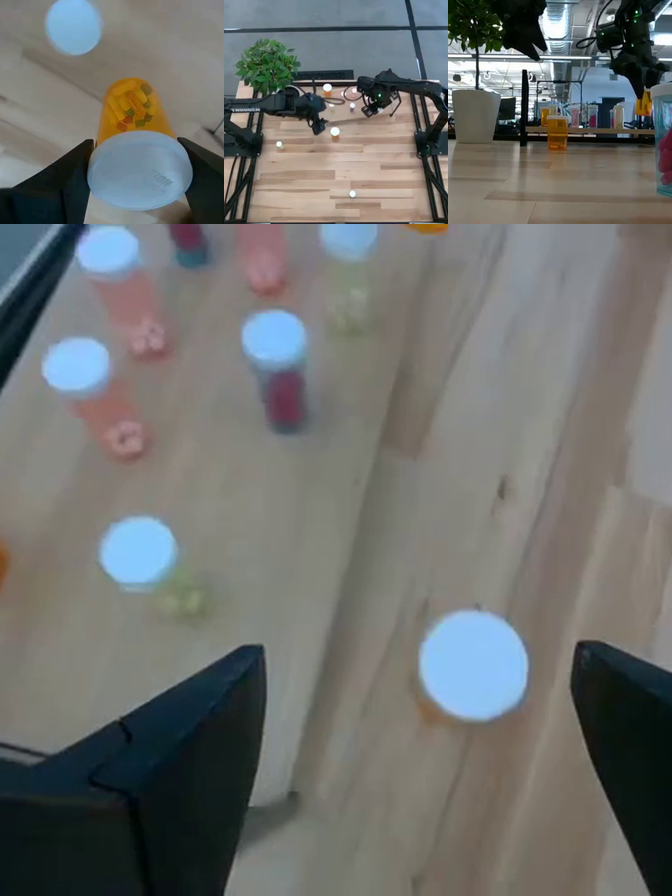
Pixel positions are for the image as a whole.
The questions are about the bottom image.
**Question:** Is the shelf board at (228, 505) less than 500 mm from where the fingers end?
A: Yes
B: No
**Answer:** A

